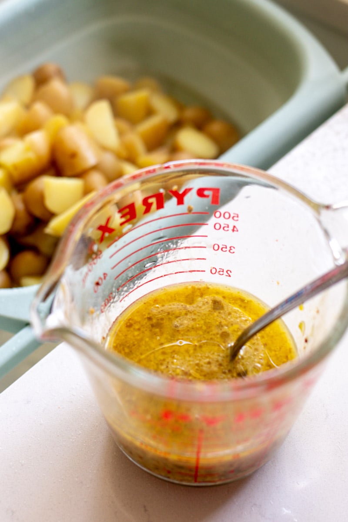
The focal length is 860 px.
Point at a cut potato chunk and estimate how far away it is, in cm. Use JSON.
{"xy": [74, 151], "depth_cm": 55.3}
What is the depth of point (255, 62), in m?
0.608
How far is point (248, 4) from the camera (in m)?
0.588
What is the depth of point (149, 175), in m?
0.319
